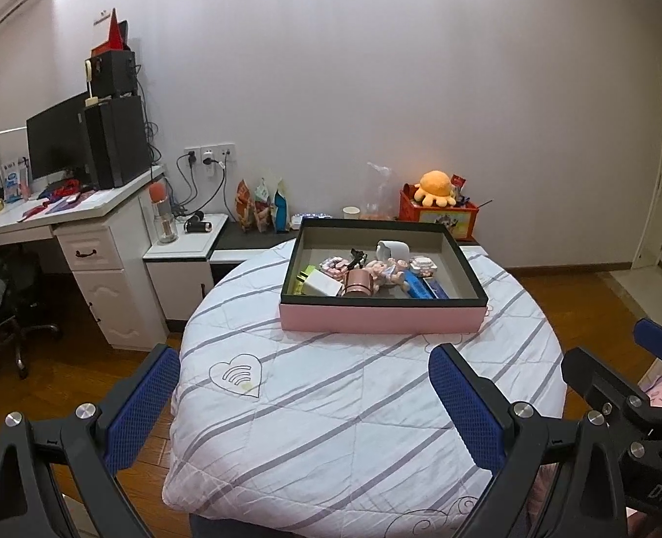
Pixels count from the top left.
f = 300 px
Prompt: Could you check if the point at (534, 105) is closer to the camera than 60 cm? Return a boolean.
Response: false

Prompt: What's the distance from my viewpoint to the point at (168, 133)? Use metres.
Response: 1.167 m or so.

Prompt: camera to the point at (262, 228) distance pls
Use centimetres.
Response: That's 132.5 cm.

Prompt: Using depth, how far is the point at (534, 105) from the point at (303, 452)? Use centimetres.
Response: Straight line: 178.1 cm.

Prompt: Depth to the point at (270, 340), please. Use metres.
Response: 0.383 m from the camera.

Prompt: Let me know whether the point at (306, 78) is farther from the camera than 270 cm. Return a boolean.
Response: false

